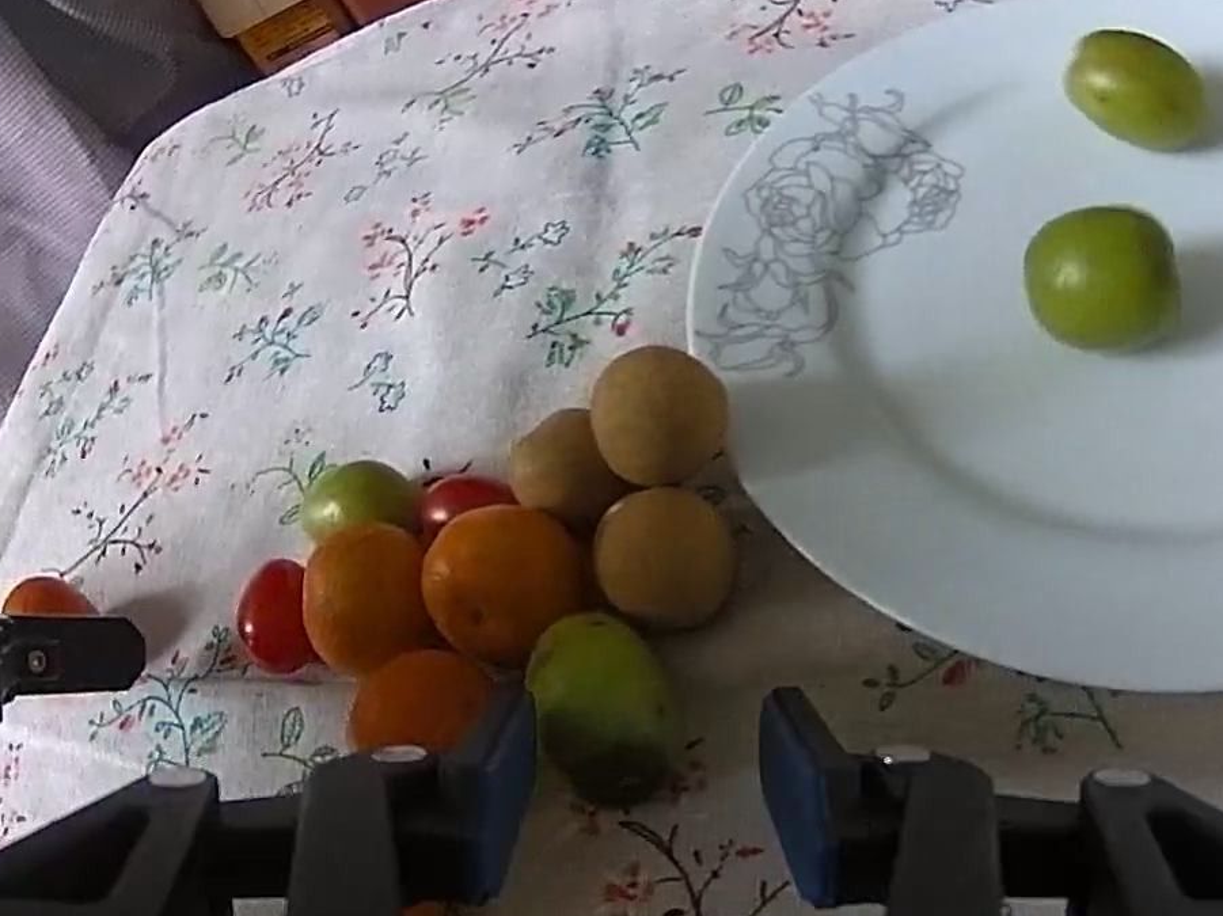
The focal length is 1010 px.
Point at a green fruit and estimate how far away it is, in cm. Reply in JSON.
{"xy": [606, 709], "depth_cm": 17.1}
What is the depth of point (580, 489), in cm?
20.6
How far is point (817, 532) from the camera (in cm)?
18.5
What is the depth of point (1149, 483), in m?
0.175
